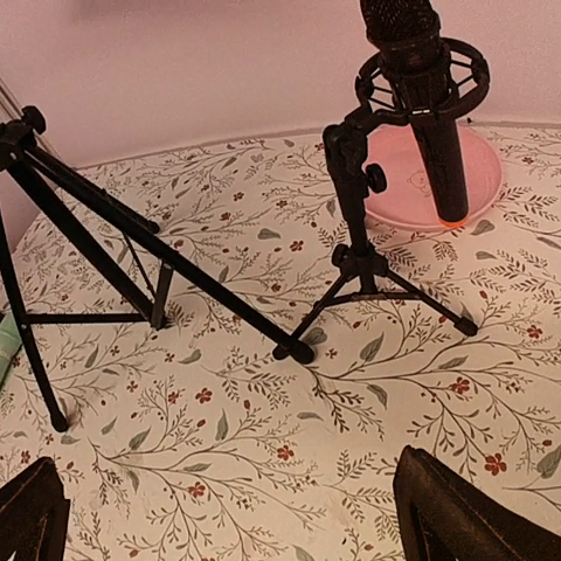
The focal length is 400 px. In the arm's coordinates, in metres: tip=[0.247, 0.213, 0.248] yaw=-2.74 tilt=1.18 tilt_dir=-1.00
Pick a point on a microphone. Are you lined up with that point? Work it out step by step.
Microphone: at (415, 61)
Where the gripper would land if lowered vertically: (347, 526)
Error right in the picture ≈ 0.124 m
Error up in the picture ≈ 0.211 m
Picture right, in the arm's axes = (cos(yaw), sin(yaw)) = (cos(-2.74), sin(-2.74)) = (-0.920, -0.391)
Picture up, in the arm's axes = (-sin(yaw), cos(yaw)) = (0.391, -0.920)
Move = error right × picture right + error up × picture up = 0.124 × (-0.920, -0.391) + 0.211 × (0.391, -0.920) = (-0.032, -0.243) m
Target = tip + move = (0.247, 0.213) + (-0.032, -0.243) = (0.215, -0.030) m
Length of the move = √((-0.032)² + (-0.243)²) = 0.245 m
Lined up (within 0.02 m)? 0.245 ≥ 0.02, so no
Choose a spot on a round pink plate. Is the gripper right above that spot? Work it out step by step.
Round pink plate: at (404, 207)
Where the gripper would land if lowered vertically: (347, 526)
Error right in the picture ≈ 0.128 m
Error up in the picture ≈ 0.315 m
Picture right, in the arm's axes = (cos(yaw), sin(yaw)) = (cos(-2.74), sin(-2.74)) = (-0.920, -0.391)
Picture up, in the arm's axes = (-sin(yaw), cos(yaw)) = (0.391, -0.920)
Move = error right × picture right + error up × picture up = 0.128 × (-0.920, -0.391) + 0.315 × (0.391, -0.920) = (0.005, -0.340) m
Target = tip + move = (0.247, 0.213) + (0.005, -0.340) = (0.252, -0.127) m
Length of the move = √(0.005² + (-0.340)²) = 0.340 m
Lined up (within 0.02 m)? 0.340 ≥ 0.02, so no
